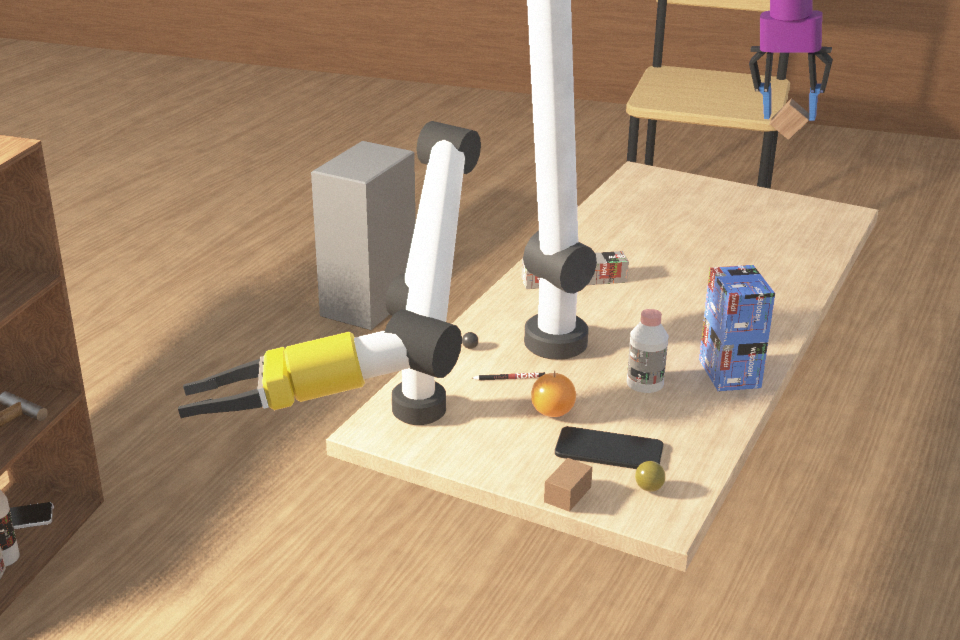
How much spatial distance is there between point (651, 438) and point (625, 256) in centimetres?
50.0

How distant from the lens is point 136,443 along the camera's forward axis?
2.835m

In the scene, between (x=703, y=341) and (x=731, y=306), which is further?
(x=703, y=341)

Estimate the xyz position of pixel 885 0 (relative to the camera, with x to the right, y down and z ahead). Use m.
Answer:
(1.461, -1.151, 4.426)

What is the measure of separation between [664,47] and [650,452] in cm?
333.0

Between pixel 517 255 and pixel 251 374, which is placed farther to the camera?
pixel 517 255

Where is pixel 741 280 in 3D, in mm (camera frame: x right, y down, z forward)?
(381, -58, 1790)

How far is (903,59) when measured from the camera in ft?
14.781

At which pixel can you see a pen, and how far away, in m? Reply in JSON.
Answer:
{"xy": [509, 376], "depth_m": 1.848}

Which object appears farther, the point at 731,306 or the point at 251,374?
the point at 731,306

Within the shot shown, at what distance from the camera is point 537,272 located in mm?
1864

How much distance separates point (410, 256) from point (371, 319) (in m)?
1.632

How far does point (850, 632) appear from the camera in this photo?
232.6 cm

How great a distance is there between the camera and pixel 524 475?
1.643 m

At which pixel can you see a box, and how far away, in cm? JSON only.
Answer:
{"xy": [736, 327], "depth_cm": 177.7}

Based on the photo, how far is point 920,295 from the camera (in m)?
3.508

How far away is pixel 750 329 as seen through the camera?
1782 mm

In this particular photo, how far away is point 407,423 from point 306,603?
786 millimetres

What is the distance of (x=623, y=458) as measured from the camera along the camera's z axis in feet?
5.462
